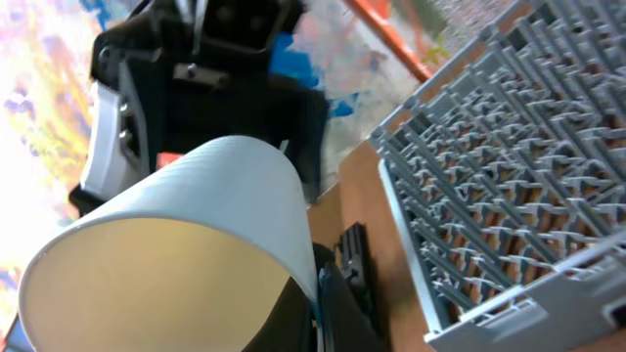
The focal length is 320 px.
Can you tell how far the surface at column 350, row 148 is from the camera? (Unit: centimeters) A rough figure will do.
101
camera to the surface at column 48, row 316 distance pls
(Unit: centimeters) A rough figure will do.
9
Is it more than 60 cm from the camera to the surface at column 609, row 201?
no
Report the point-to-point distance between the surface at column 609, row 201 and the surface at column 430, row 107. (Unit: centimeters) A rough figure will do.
38
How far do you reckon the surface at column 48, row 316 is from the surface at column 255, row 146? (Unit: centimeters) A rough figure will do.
9
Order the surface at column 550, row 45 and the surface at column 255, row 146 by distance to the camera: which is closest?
surface at column 255, row 146
